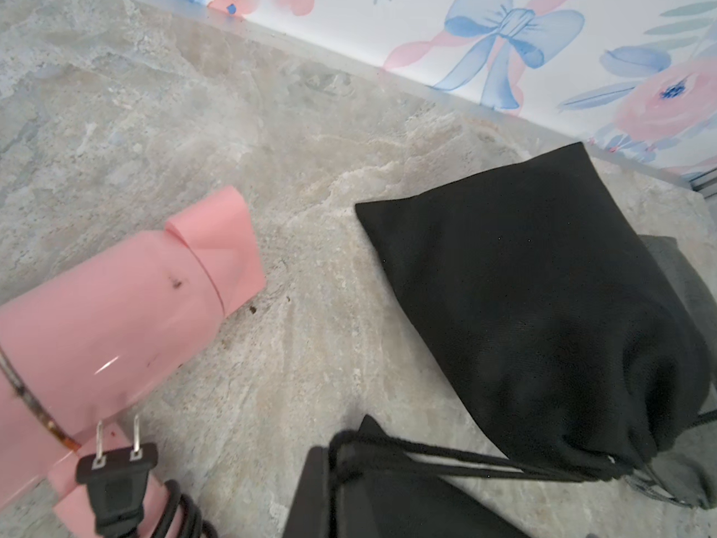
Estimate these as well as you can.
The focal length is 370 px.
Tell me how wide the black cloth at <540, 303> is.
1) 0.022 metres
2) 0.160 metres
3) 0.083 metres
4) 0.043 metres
2)
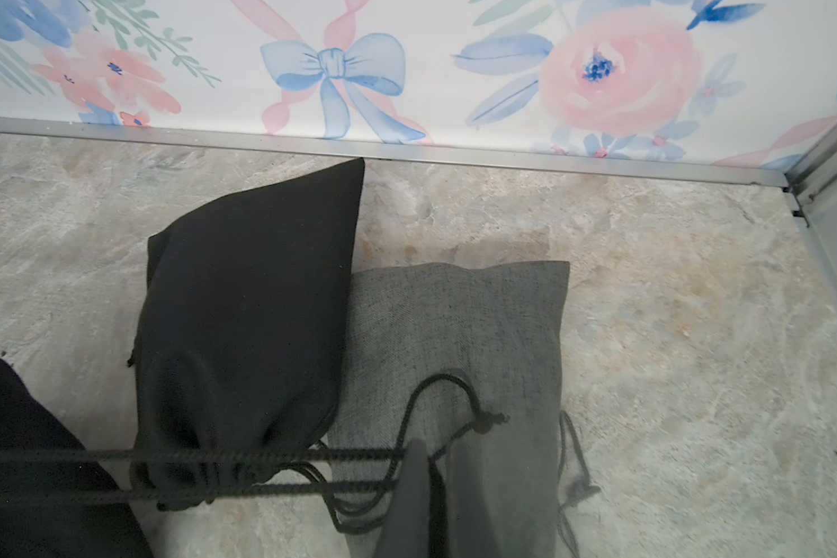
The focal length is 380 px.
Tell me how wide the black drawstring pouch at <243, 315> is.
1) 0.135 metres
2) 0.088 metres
1)
